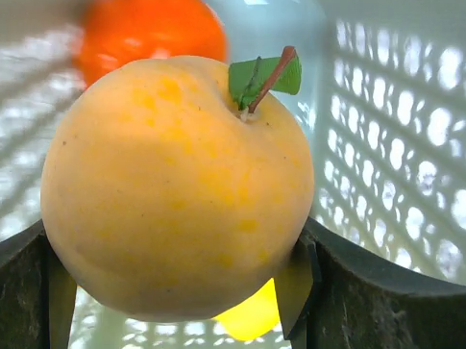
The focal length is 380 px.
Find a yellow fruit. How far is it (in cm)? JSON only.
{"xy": [176, 202], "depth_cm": 8.5}
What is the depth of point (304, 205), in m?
0.102
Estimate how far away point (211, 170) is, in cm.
8.7
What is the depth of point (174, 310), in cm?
9.4
